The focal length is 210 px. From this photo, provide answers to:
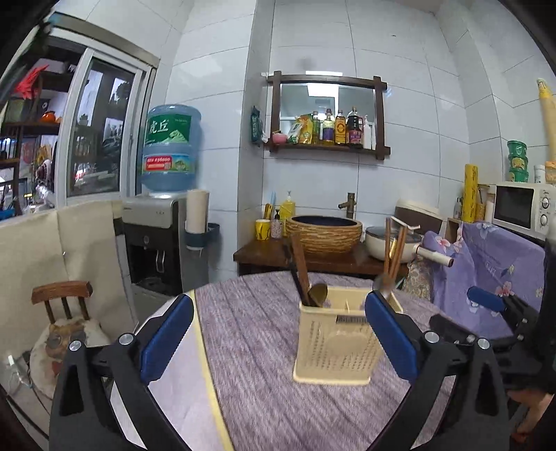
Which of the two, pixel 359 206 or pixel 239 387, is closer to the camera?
pixel 239 387

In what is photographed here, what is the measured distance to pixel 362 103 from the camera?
109.0cm

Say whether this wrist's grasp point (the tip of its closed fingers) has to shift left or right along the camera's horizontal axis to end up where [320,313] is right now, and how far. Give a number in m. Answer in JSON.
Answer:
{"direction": "right", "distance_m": 0.053}

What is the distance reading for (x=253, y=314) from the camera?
18.92 inches

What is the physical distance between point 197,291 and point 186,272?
1.079ft

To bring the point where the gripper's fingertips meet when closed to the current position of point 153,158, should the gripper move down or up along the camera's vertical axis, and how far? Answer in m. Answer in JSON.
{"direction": "up", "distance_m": 0.337}

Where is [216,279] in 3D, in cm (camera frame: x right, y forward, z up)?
(-32.3, 105.4, -23.9)

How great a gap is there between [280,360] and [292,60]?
1605 millimetres

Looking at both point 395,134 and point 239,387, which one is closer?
point 239,387

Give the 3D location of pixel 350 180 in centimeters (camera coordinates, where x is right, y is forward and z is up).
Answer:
(43.4, 120.6, 31.6)

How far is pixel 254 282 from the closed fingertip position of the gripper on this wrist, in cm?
53.5

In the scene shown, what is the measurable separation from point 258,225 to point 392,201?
83.6cm

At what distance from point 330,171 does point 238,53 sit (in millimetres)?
866

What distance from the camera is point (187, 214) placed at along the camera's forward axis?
0.772 m

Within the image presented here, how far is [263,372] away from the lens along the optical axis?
0.304 metres

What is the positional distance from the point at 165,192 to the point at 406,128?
4.607 feet

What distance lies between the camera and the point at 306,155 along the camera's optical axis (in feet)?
4.025

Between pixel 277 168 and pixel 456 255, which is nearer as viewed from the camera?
pixel 456 255

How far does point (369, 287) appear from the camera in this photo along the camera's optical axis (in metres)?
0.626

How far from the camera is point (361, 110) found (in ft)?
3.612

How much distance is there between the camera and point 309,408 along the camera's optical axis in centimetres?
22.9

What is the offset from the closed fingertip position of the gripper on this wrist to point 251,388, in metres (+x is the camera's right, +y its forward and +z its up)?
(-0.042, 0.134, -0.207)

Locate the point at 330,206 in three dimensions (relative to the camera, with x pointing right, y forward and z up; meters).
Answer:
(0.314, 1.259, 0.160)

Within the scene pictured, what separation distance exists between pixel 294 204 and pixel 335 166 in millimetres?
349

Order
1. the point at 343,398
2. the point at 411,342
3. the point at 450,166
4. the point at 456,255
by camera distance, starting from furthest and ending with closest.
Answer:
1. the point at 450,166
2. the point at 456,255
3. the point at 343,398
4. the point at 411,342

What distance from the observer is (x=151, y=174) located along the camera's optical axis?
74.6 centimetres

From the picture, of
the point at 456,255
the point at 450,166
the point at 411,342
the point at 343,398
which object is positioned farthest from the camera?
the point at 450,166
